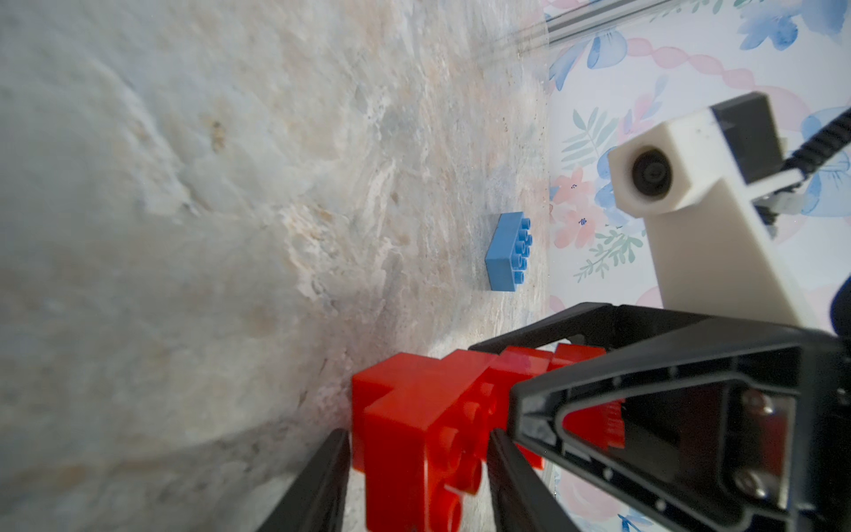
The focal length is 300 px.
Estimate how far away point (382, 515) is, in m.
0.074
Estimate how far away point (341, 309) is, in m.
0.099
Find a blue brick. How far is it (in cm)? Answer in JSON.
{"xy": [506, 256], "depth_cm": 22.1}
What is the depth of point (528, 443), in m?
0.089
